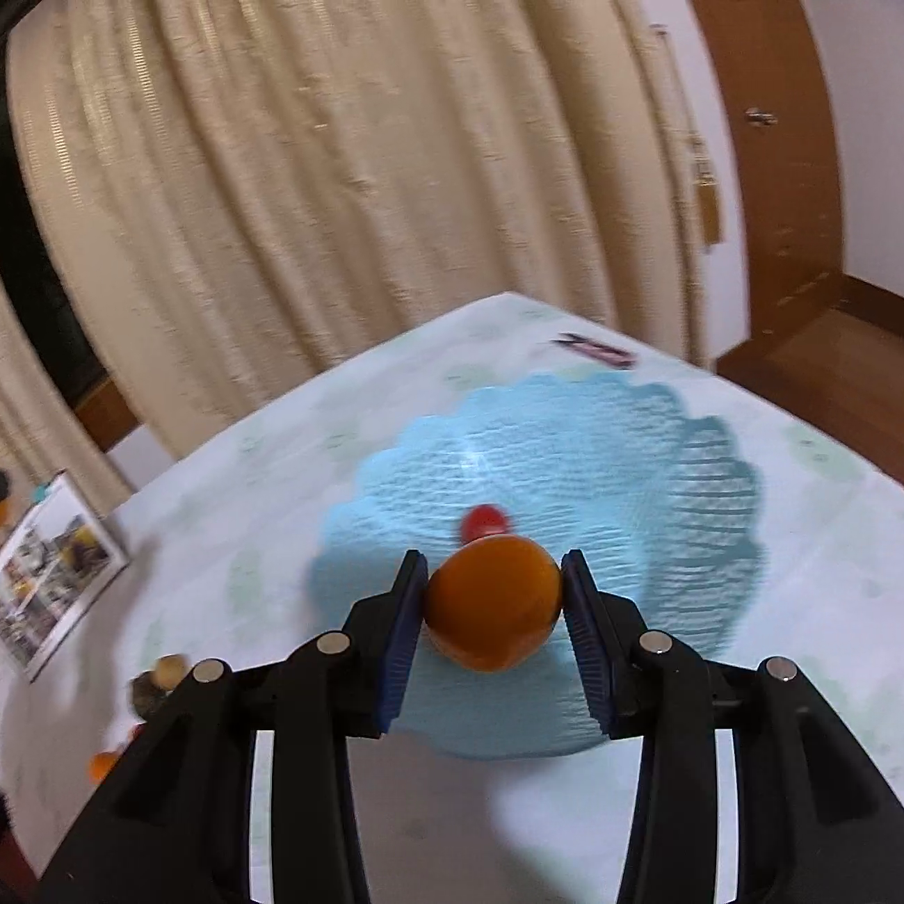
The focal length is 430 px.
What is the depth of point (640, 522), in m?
0.220
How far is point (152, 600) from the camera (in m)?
0.303
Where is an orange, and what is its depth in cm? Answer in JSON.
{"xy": [493, 601], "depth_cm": 10.6}
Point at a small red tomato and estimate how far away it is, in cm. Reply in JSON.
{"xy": [485, 519], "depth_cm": 23.2}
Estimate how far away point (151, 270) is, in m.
0.473
